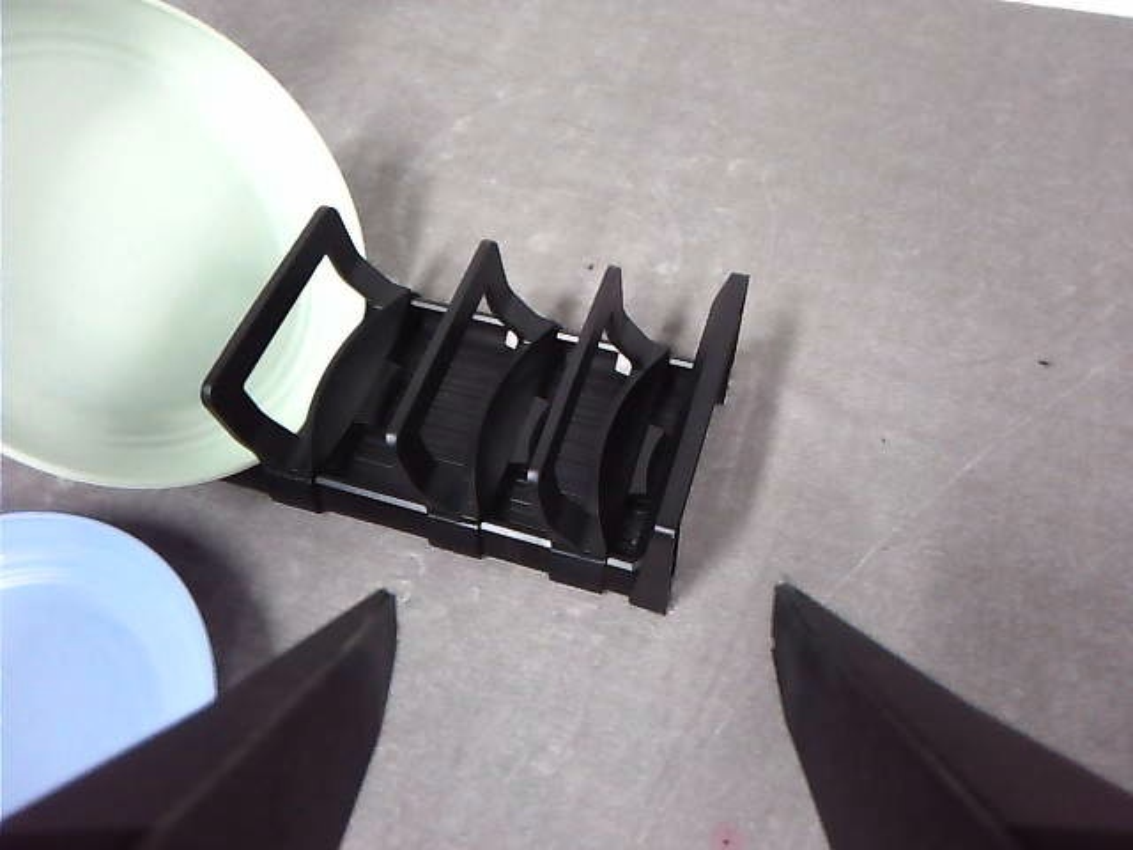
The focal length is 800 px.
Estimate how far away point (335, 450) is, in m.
0.36
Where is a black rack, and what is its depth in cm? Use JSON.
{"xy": [514, 438], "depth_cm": 35.9}
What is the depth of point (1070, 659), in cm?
30.8
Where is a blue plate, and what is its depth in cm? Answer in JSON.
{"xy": [103, 638], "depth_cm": 32.9}
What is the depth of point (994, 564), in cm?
32.9
